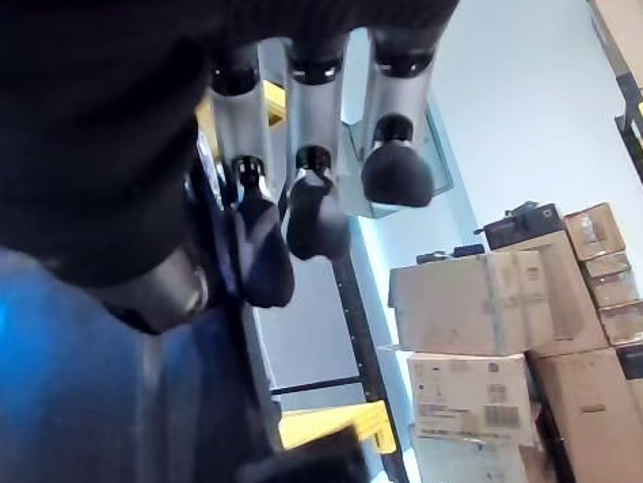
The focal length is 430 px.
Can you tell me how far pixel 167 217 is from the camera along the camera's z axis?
72mm

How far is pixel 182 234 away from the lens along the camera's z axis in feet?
0.26

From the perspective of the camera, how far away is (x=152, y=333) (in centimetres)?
9.2

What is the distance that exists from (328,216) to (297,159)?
0.99 inches

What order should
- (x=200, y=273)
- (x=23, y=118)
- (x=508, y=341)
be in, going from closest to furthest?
1. (x=23, y=118)
2. (x=200, y=273)
3. (x=508, y=341)

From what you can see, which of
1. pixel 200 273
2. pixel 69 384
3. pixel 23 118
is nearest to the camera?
pixel 23 118

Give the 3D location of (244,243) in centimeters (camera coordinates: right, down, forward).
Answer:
(-2.1, 0.1, 11.8)

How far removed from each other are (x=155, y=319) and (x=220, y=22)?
2.32 inches

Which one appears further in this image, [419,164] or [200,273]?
[419,164]

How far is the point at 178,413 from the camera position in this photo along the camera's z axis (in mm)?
120

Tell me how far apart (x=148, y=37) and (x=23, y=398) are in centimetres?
13.7

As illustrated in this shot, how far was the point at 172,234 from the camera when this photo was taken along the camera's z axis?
0.08 meters

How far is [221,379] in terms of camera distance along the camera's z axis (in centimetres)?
12.1

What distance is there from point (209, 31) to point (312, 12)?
0.89 inches

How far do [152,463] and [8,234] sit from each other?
8.6 cm

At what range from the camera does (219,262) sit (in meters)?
0.12

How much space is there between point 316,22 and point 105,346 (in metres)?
0.11

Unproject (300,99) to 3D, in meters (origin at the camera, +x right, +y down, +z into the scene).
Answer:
(-0.007, -0.043, 0.133)

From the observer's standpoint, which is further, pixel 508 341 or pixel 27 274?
pixel 508 341

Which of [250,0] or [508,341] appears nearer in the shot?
[250,0]

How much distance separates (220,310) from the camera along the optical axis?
4.92 inches

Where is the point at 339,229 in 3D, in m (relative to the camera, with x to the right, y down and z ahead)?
(0.005, -0.003, 0.133)

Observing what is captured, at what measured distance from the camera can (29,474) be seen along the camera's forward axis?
126 millimetres
